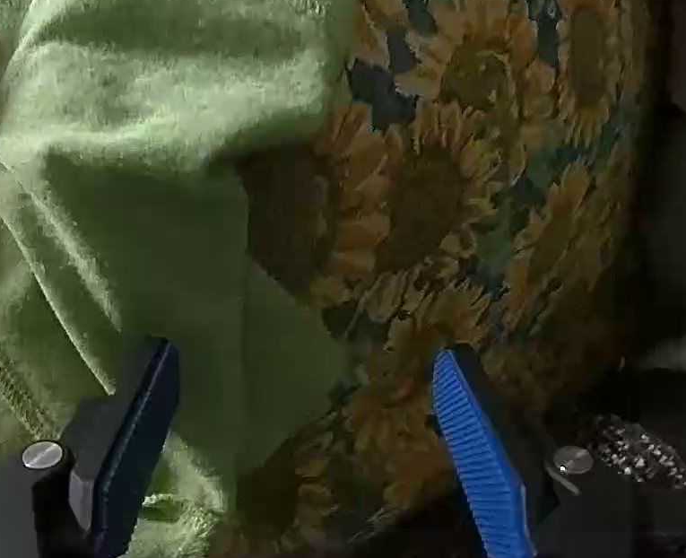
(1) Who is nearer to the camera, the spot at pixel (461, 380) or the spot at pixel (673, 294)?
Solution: Of the spot at pixel (461, 380) and the spot at pixel (673, 294), the shallower in depth is the spot at pixel (461, 380).
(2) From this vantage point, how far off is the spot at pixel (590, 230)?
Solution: The spot at pixel (590, 230) has a depth from the camera of 26.7 cm.
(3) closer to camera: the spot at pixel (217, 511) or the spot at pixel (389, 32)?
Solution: Depth-wise, of the spot at pixel (217, 511) and the spot at pixel (389, 32), the nearer is the spot at pixel (217, 511).
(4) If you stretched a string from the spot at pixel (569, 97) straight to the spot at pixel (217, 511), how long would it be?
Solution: Measured point to point, the spot at pixel (569, 97) and the spot at pixel (217, 511) are 20.3 cm apart.
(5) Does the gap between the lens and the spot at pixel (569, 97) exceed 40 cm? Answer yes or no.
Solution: no
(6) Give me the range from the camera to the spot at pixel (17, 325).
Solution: The distance from the camera to the spot at pixel (17, 325) is 11.0 cm.
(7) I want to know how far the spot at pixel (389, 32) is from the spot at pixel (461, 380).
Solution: Measured in 3D, the distance from the spot at pixel (389, 32) to the spot at pixel (461, 380) is 10.1 cm.
